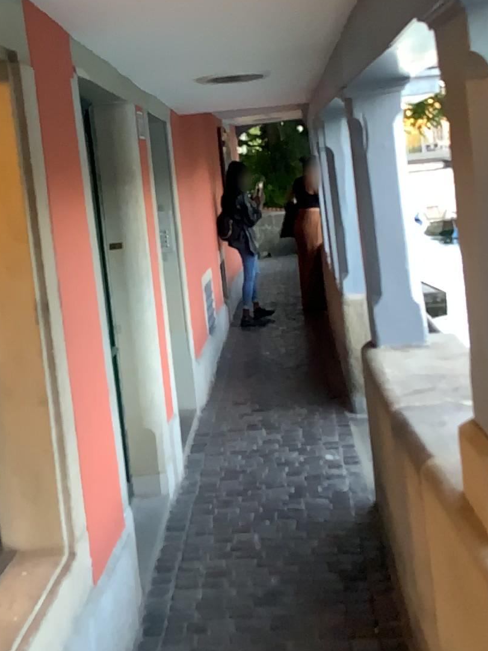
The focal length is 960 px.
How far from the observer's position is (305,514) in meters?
4.33

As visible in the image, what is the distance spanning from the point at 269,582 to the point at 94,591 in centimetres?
100

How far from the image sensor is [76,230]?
300 centimetres

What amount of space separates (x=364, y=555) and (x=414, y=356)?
0.81m

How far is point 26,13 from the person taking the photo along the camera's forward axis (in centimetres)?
263

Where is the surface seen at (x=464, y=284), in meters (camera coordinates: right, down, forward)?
(0.48, -0.09, 2.13)

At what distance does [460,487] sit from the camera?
2213mm

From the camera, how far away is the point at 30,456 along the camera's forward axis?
2.69 meters

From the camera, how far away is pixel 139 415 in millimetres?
4572

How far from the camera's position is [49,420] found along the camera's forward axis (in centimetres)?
270

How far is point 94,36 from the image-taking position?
336cm

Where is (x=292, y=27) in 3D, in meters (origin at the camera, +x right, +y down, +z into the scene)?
(0.18, -1.11, 3.49)

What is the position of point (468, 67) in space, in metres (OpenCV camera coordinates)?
(0.45, -0.52, 1.91)

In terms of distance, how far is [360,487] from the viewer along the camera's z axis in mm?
4662
